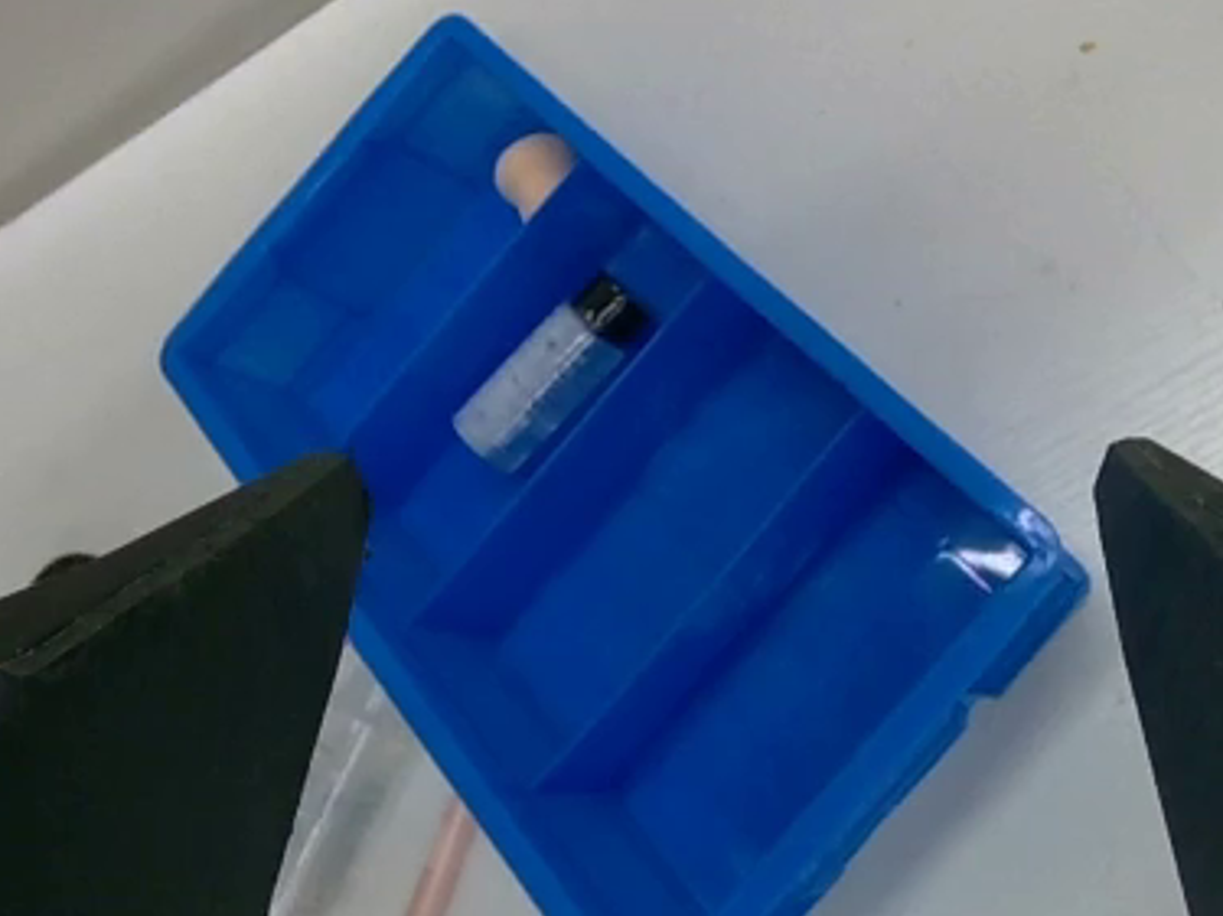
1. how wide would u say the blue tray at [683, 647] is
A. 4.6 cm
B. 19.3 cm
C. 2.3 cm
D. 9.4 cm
B
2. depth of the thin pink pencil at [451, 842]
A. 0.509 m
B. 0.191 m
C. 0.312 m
A
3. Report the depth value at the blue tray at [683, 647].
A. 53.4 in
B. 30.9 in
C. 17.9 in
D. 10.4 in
C
